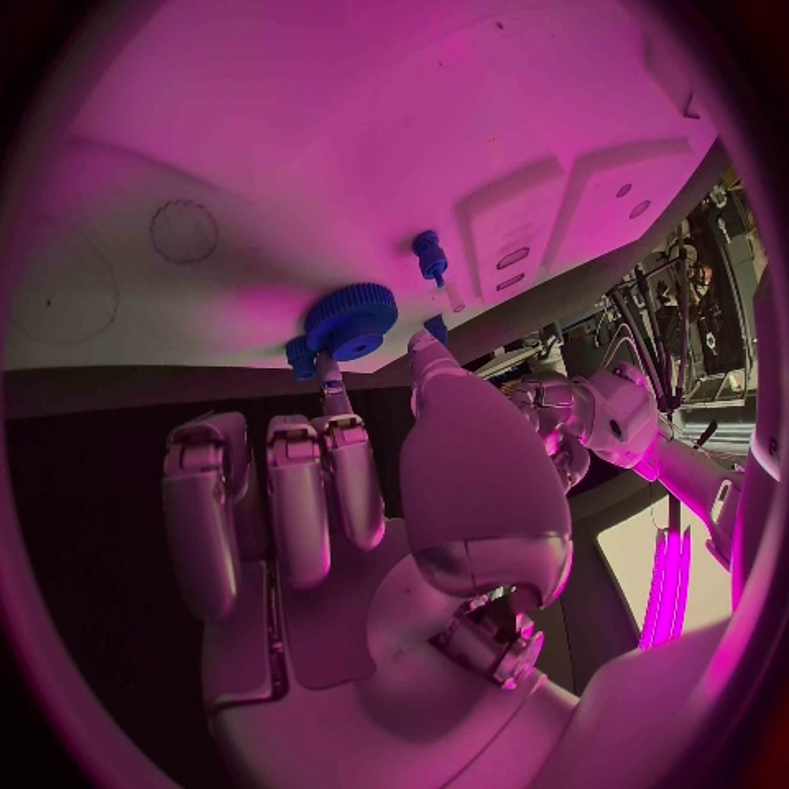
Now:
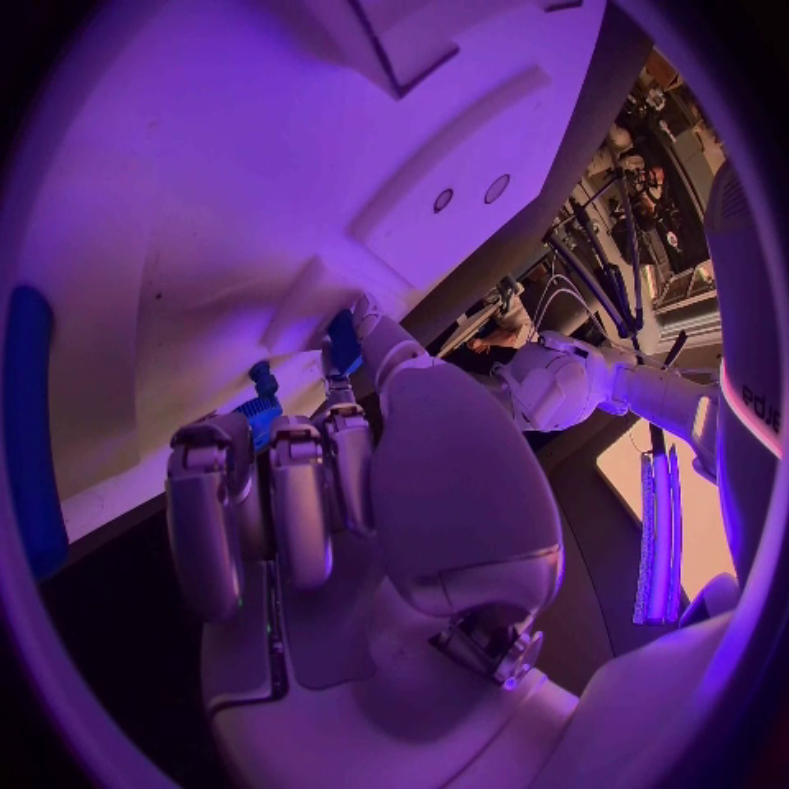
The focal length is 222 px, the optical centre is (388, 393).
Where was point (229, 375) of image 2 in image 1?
[409, 215]
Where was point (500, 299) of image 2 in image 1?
[540, 345]
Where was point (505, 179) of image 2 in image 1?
[644, 206]
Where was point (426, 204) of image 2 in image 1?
[618, 185]
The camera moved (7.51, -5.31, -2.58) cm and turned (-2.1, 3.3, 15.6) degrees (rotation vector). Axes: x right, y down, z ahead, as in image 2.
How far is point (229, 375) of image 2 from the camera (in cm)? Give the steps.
In image 1: (409, 215)
Lens distortion: too large to triangulate
Depth ≈ 10.4 cm
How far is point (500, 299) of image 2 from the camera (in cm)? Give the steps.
In image 1: (540, 345)
Lens distortion: too large to triangulate
Depth ≈ 136.5 cm
